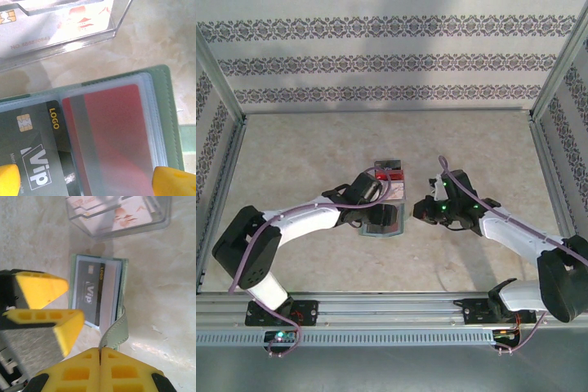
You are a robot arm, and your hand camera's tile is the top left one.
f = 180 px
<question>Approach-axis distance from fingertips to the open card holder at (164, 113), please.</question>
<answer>The open card holder at (164, 113) is 3 cm ahead.</answer>
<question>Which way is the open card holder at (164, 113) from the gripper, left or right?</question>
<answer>Right.</answer>
